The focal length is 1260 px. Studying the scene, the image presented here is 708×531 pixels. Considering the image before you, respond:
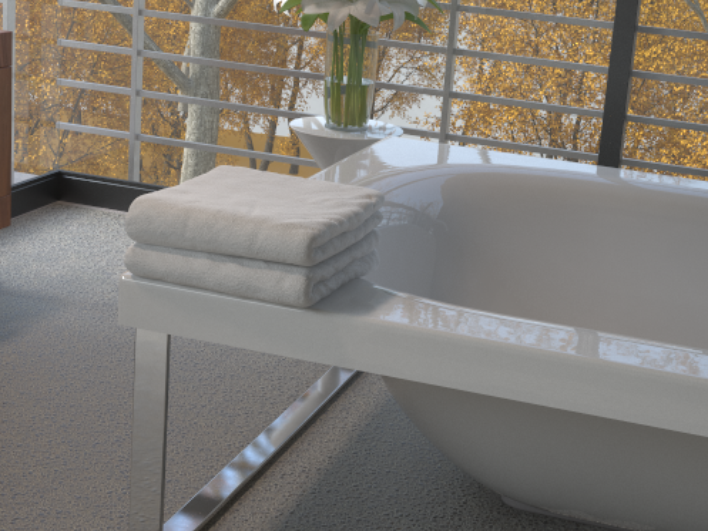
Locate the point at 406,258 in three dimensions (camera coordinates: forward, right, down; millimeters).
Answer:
(2727, 114, -16)

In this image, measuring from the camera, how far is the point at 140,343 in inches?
80.2

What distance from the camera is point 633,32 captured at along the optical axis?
3.48 metres

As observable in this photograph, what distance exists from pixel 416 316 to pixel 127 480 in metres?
0.81

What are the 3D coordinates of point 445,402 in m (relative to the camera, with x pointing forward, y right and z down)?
(2.19, 0.16, 0.23)

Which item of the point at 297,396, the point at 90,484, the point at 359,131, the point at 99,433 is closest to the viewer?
the point at 90,484

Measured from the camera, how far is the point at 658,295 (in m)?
2.82

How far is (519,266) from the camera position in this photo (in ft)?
9.46

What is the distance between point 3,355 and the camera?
3.00 m

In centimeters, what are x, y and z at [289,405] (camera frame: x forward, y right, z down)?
(282, -14, 30)

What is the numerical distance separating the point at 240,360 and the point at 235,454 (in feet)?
1.63

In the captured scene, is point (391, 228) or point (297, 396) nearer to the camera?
point (391, 228)

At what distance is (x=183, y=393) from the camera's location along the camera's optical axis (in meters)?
2.85

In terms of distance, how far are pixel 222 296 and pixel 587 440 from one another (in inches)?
25.5

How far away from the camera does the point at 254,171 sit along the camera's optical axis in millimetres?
2178

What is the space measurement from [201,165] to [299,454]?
46.7 feet

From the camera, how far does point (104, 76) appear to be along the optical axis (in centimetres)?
3652

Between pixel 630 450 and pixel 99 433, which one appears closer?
pixel 630 450

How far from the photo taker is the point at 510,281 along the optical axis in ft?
9.43

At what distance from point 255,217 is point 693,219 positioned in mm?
1285

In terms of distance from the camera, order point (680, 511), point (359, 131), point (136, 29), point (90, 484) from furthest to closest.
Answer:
point (136, 29) > point (359, 131) > point (90, 484) > point (680, 511)

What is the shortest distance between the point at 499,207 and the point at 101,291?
46.1 inches

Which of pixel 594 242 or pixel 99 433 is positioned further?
pixel 594 242
